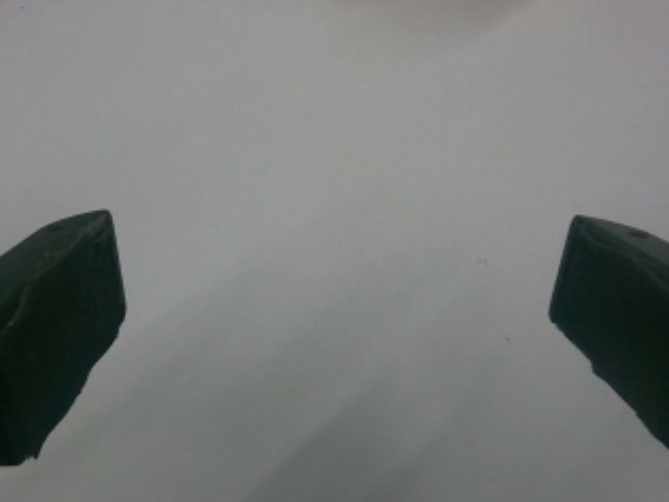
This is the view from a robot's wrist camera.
### Taking 10 centimetres as the threshold, is the point at 423,160 beyond it from the camera?
Yes

### Please report the distance between the lens and the point at 272,107. [centimetres] No need to be exact.
23 centimetres

### distance from camera to the point at 559,20, in centimetres? No need to be exact.
26 centimetres

